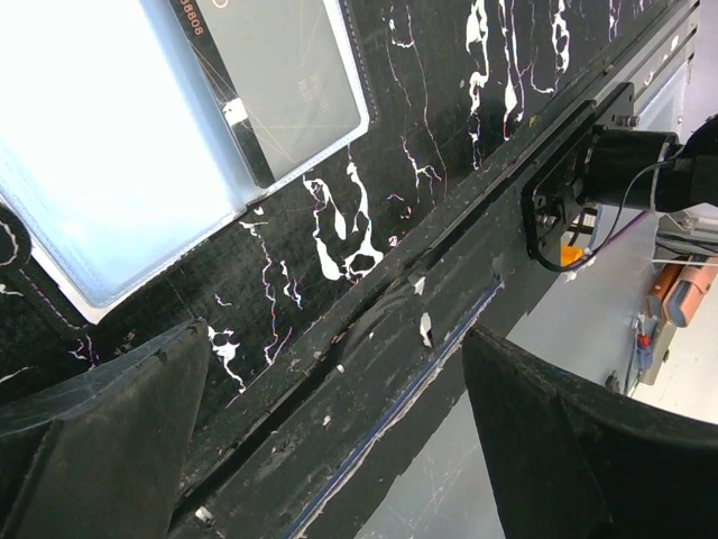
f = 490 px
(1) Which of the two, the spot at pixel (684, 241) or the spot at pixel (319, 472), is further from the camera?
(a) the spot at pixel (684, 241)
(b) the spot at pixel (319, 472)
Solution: a
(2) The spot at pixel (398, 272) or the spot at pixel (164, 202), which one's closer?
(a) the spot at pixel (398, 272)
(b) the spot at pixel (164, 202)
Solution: b
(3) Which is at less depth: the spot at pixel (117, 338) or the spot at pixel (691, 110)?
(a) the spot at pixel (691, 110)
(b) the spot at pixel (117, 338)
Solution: b
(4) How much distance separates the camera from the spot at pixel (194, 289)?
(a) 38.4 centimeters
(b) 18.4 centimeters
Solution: b
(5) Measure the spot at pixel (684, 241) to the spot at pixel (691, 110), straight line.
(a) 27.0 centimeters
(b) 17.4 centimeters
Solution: b
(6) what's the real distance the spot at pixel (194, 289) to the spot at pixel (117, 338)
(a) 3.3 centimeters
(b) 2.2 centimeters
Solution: a
